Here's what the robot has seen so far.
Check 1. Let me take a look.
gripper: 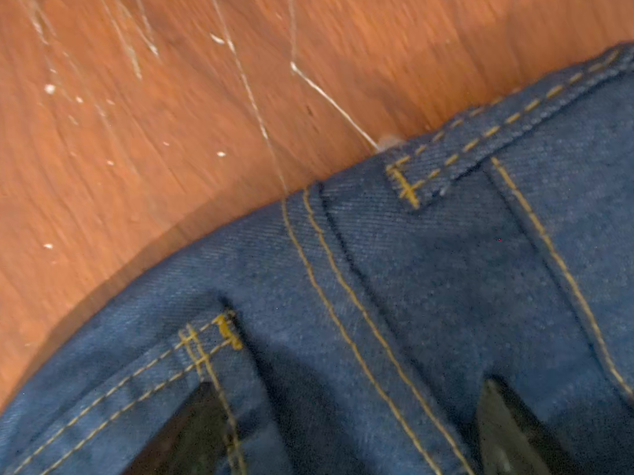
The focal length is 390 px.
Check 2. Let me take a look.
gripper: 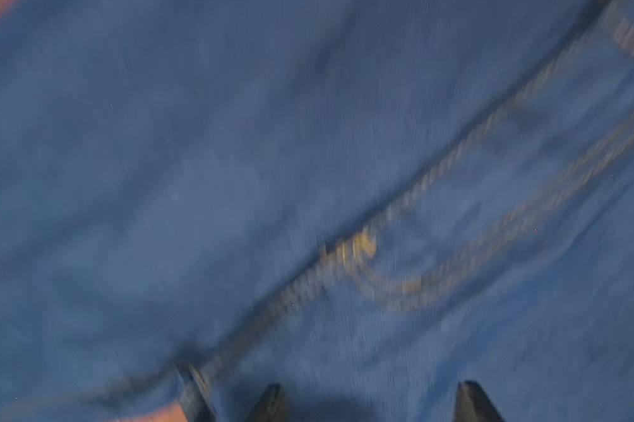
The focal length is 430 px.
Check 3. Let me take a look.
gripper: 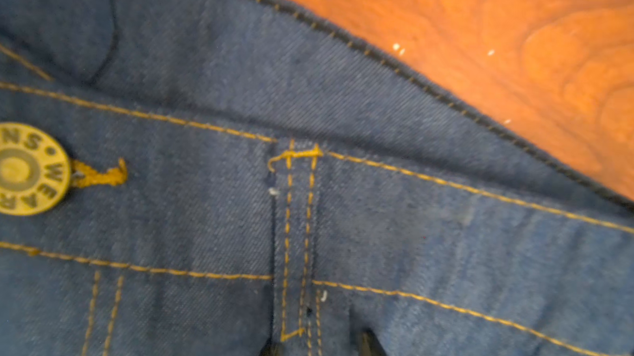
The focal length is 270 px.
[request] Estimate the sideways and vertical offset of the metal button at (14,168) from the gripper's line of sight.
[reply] 3 in to the left and 2 in up, roughly.
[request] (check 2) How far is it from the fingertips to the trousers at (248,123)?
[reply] approx 6 in
